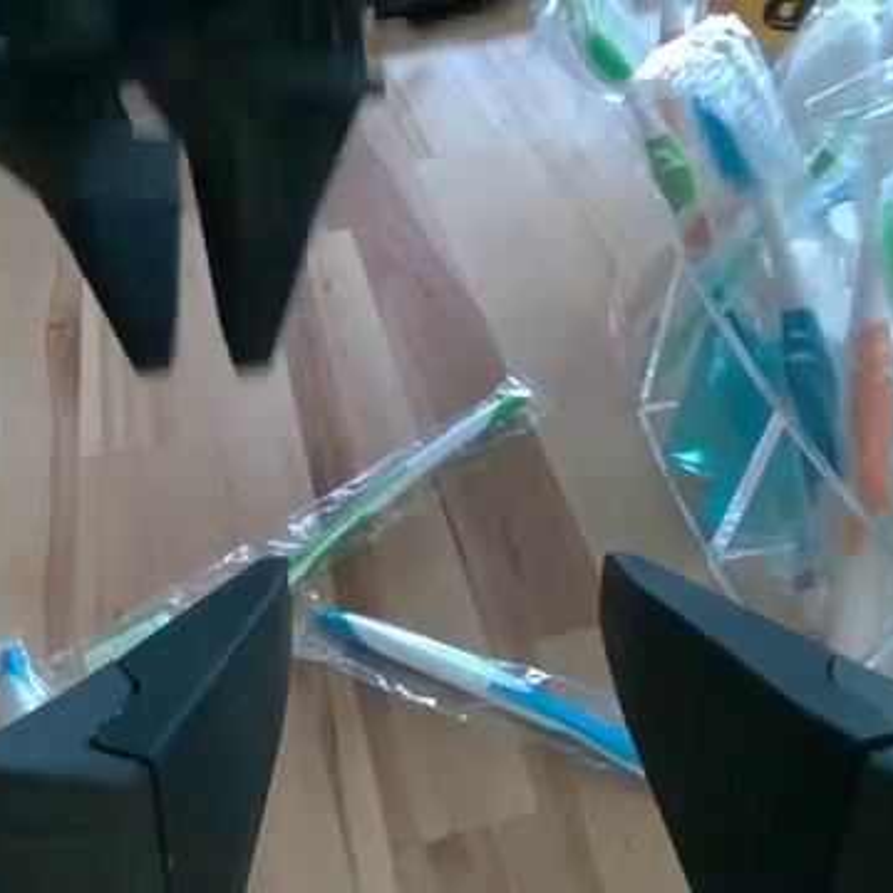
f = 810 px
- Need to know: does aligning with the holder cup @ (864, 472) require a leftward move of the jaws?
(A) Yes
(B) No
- (B)
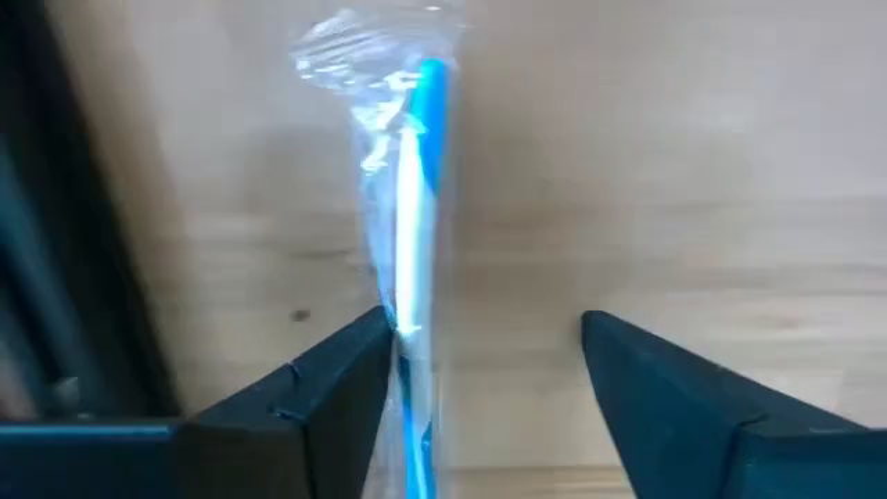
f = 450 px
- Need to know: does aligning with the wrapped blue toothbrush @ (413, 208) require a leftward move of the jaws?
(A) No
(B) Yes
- (B)
